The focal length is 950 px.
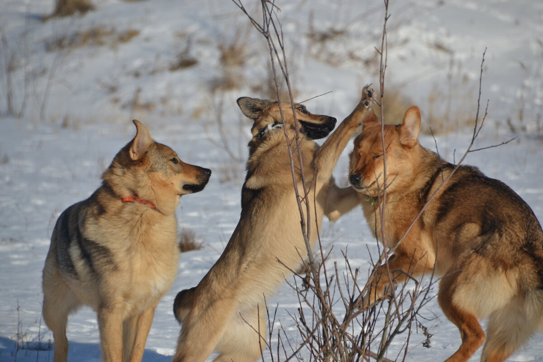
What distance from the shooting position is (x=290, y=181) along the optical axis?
293 inches

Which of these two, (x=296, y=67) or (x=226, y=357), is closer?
(x=226, y=357)

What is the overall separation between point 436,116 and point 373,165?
15378 mm

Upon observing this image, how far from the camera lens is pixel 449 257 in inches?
258

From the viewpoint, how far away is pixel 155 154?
7883mm

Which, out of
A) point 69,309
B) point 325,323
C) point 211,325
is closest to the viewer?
point 325,323

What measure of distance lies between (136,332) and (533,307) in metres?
3.34

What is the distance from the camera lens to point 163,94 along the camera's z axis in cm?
2842

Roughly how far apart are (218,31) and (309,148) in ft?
79.9

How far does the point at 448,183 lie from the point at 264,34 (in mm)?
3216

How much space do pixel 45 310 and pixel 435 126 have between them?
14.2m

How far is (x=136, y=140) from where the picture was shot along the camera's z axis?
7.55m

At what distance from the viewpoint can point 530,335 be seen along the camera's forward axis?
586 cm

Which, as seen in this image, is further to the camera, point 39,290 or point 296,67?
point 296,67

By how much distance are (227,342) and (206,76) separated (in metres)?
22.4

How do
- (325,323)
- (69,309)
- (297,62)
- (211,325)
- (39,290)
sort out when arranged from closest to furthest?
1. (325,323)
2. (211,325)
3. (69,309)
4. (39,290)
5. (297,62)

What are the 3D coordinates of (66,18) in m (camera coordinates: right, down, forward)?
(-7.79, -6.19, 36.25)

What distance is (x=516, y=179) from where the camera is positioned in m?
14.9

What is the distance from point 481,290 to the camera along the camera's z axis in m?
5.85

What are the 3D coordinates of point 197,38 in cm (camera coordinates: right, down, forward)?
(-246, -473, 3164)

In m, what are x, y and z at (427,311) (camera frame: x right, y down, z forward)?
(1.45, 1.21, 8.80)

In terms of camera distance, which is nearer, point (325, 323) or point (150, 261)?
point (325, 323)

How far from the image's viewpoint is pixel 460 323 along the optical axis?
607 cm
